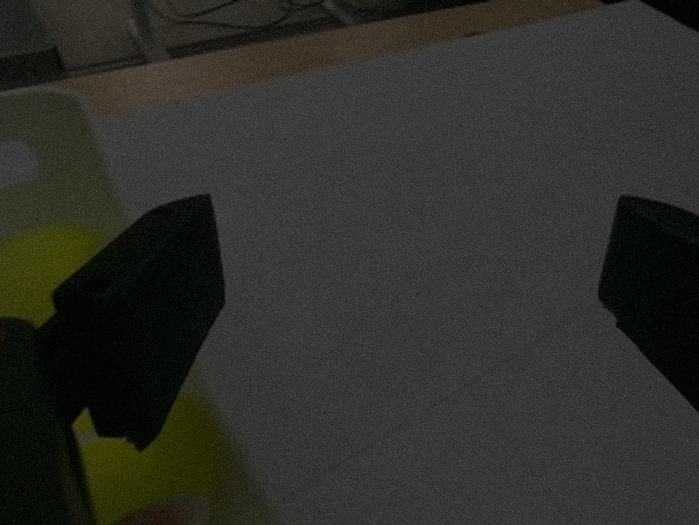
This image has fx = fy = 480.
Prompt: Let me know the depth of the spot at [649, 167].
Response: About 36.8 centimeters.

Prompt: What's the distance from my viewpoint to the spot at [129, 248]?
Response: About 7.9 centimeters.

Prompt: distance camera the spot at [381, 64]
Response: About 43.6 centimeters.

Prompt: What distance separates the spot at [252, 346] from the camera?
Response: About 24.6 centimeters.

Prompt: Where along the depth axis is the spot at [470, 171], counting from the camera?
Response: About 34.6 centimeters.

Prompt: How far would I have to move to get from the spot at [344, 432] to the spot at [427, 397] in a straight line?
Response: About 4.4 centimeters.

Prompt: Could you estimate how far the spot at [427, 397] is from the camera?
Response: About 23.2 centimeters.

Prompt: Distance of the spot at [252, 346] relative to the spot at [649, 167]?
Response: About 34.0 centimeters.

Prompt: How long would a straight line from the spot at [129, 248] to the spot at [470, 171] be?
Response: About 30.2 centimeters.

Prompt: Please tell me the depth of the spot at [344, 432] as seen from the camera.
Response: About 22.0 centimeters.

